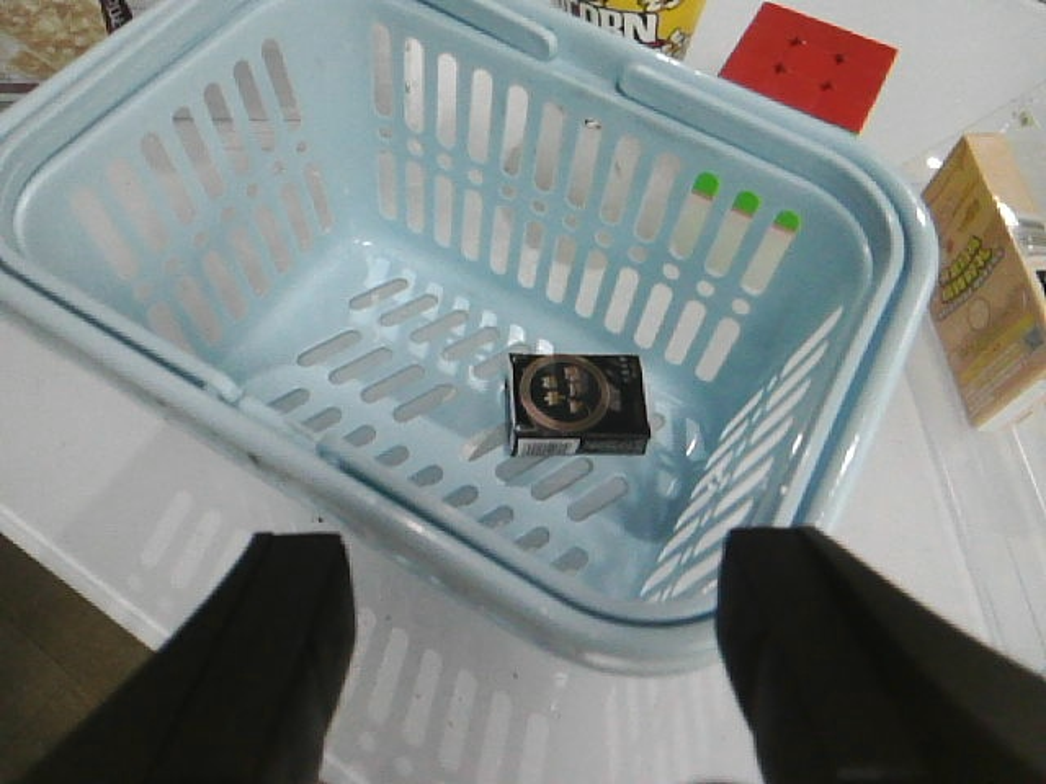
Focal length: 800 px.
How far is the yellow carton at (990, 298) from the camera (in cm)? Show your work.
True size ≈ 16.3 cm
Edge pixels: (979, 134), (998, 417)
Size in the image = sqrt((998 - 979)^2 + (417 - 134)^2) = 284 px
Depth = focal length * true size / size in the image = 800 * 16.3 / 284 = 45.9 cm
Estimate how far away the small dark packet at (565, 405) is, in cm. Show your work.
True size ≈ 7.4 cm
Edge pixels: (505, 405), (646, 405)
Size in the image = 646 - 505 = 141 px
Depth = focal length * true size / size in the image = 800 * 7.4 / 141 = 42.0 cm
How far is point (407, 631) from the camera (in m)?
0.390
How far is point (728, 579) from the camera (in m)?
0.109
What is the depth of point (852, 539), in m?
0.430
